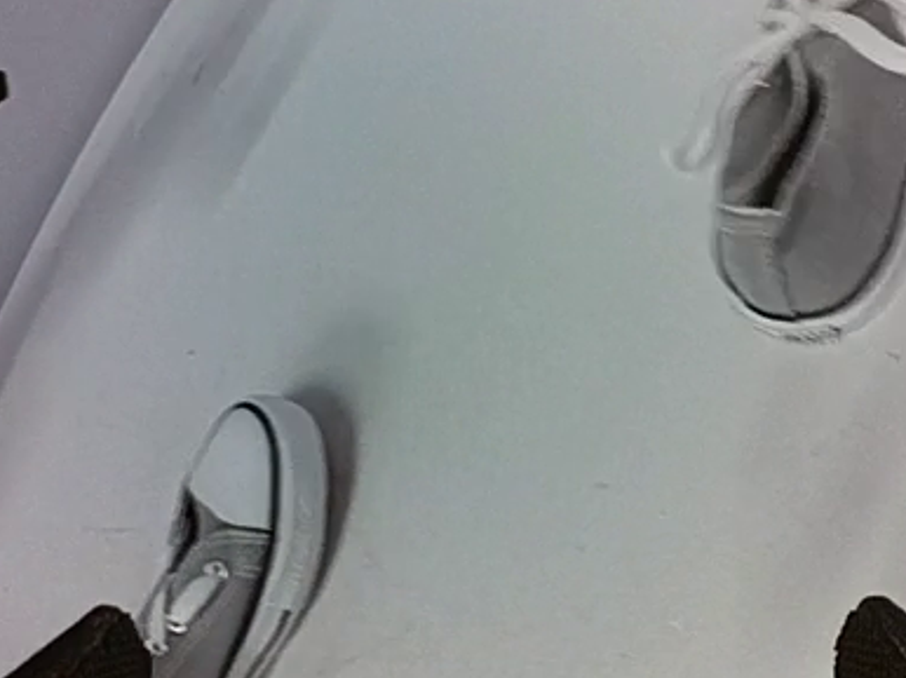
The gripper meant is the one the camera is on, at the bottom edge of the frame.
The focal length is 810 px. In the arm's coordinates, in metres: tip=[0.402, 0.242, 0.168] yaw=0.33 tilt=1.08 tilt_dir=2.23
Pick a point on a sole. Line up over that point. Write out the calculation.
Sole: pixel (829, 327)
Spot straight below the gripper: (788, 648)
Gap right in the picture ≈ 0.030 m
Gap up in the picture ≈ 0.101 m
Picture right, in the arm's axes = (cos(yaw), sin(yaw)) = (cos(0.33), sin(0.33)) = (0.946, 0.324)
Picture up, in the arm's axes = (-sin(yaw), cos(yaw)) = (-0.324, 0.946)
Move = gap right · picture right + gap up · picture up = 0.030 · (0.946, 0.324) + 0.101 · (-0.324, 0.946) = (-0.004, 0.105) m
Target = tip + move = (0.402, 0.242) + (-0.004, 0.105) = (0.398, 0.347) m
Distance to move = √((-0.004)² + 0.105²) = 0.105 m
Lined up before the move (within 0.02 m)? 0.105 ≥ 0.02, so no
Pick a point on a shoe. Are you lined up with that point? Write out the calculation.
Shoe: pixel (829, 123)
Spot straight below the gripper: (788, 648)
Gap right in the picture ≈ 0.049 m
Gap up in the picture ≈ 0.148 m
Picture right, in the arm's axes = (cos(yaw), sin(yaw)) = (cos(0.33), sin(0.33)) = (0.946, 0.324)
Picture up, in the arm's axes = (-sin(yaw), cos(yaw)) = (-0.324, 0.946)
Move = gap right · picture right + gap up · picture up = 0.049 · (0.946, 0.324) + 0.148 · (-0.324, 0.946) = (-0.002, 0.156) m
Target = tip + move = (0.402, 0.242) + (-0.002, 0.156) = (0.400, 0.398) m
Distance to move = √((-0.002)² + 0.156²) = 0.156 m
Lined up (within 0.02 m)? 0.156 ≥ 0.02, so no
